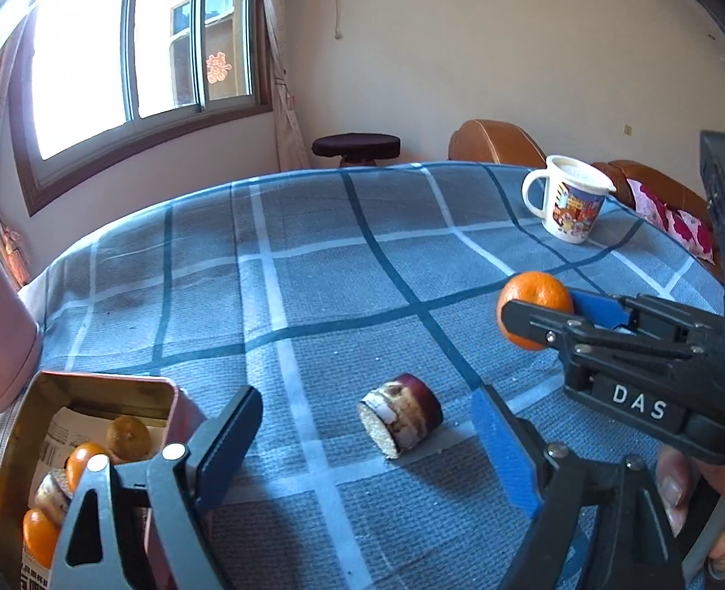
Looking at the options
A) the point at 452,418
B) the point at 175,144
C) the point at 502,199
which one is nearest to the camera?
the point at 452,418

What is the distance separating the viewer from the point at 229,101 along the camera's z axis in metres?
1.476

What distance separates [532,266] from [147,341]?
370mm

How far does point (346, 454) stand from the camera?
13.8 cm

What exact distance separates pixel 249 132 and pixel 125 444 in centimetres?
205.6

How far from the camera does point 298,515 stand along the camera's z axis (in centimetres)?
11.0

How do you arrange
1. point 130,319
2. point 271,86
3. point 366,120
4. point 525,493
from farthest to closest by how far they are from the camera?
point 366,120 > point 271,86 > point 130,319 > point 525,493

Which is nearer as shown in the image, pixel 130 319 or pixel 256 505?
pixel 256 505

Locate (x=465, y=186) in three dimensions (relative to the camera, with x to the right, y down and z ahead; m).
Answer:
(0.133, -0.142, 0.357)

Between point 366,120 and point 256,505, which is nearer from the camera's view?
point 256,505

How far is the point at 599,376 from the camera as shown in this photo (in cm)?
7.3

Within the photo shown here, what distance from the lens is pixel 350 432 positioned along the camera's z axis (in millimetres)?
149

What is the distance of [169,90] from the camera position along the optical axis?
3.387 feet

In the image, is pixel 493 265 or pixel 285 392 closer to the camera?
pixel 285 392

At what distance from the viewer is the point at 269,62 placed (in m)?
1.615

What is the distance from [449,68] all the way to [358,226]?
2.255 meters

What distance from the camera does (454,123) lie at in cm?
198.7

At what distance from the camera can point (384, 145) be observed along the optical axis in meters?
1.777

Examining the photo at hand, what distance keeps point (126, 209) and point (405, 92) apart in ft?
6.617

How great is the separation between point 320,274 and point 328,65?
94.70 inches

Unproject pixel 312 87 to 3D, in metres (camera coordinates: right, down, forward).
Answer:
(-0.405, -1.668, 1.977)

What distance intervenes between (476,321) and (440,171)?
8.98 inches

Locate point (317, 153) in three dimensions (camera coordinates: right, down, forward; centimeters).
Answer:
(-30.3, -94.8, 183.7)
